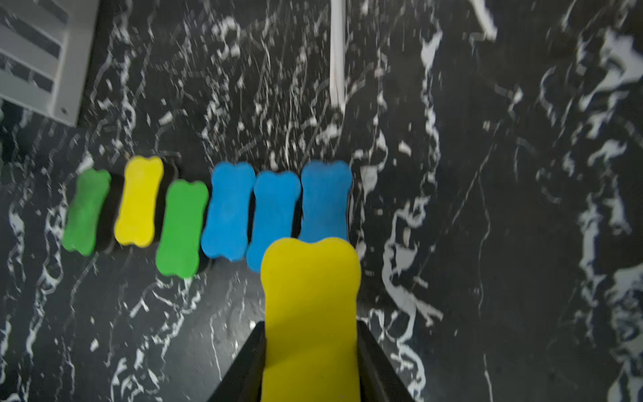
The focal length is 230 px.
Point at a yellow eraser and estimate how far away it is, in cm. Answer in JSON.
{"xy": [144, 171], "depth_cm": 19.9}
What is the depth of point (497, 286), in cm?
15.4
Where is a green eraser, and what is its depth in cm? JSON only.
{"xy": [186, 201], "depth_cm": 18.6}
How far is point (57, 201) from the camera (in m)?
0.24
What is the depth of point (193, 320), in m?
0.19
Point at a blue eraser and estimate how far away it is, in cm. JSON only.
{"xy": [224, 239], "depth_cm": 17.6}
